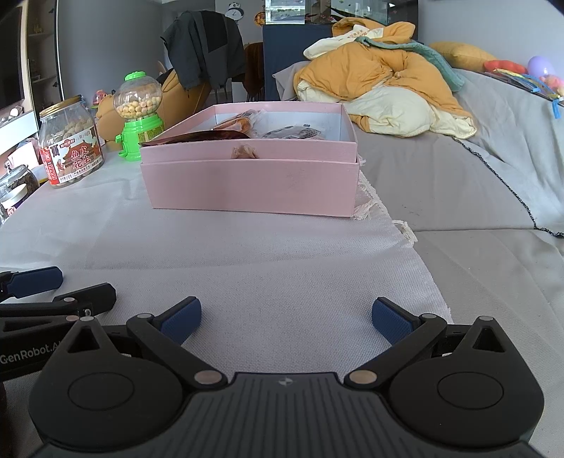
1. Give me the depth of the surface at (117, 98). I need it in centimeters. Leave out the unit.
32
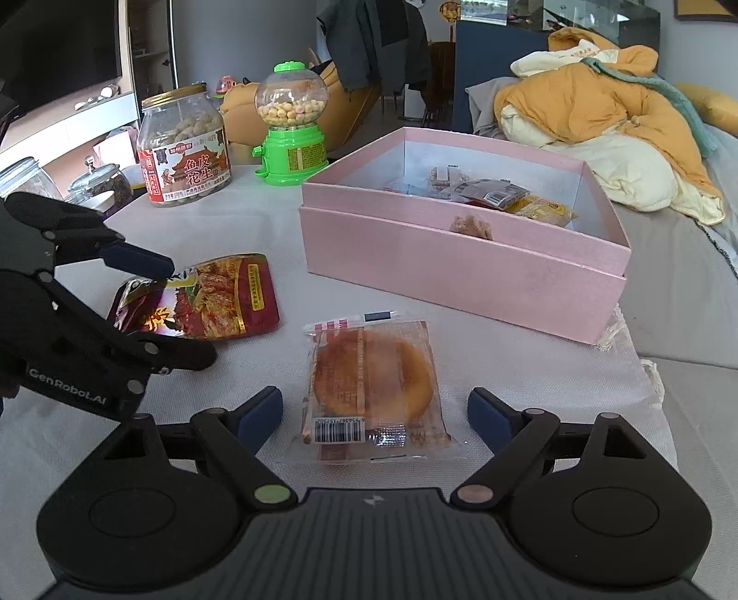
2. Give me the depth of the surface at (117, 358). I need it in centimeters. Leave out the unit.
11
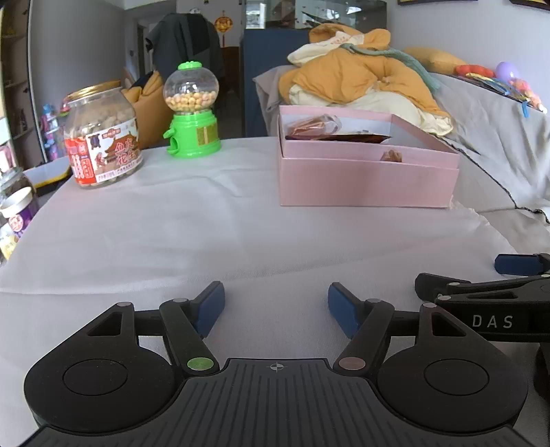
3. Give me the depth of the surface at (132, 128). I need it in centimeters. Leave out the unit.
31
